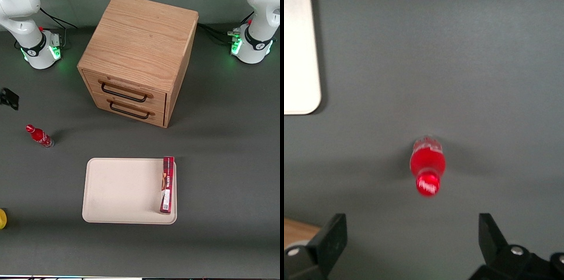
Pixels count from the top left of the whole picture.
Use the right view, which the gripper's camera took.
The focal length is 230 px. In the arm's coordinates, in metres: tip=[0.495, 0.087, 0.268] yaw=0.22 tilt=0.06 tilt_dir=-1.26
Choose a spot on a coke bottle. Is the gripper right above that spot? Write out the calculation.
Coke bottle: pixel (426, 165)
Going straight down, the gripper lands at: (416, 160)
Error right in the image ≈ 0.012 m
Error up in the image ≈ 0.000 m
Image right, in the arm's axes = (cos(yaw), sin(yaw)) = (cos(0.22), sin(0.22)) = (0.976, 0.218)
Image up, in the arm's axes = (-sin(yaw), cos(yaw)) = (-0.218, 0.976)
Move = error right * image right + error up * image up = 0.012 * (0.976, 0.218) + 0.000 * (-0.218, 0.976) = (0.012, 0.003) m
New position = tip + move = (0.495, 0.087) + (0.012, 0.003) = (0.507, 0.090) m
Length of the move = sqrt(0.012^2 + 0.003^2) = 0.012 m
Lined up (within 0.02 m)? 0.012 < 0.02, so yes
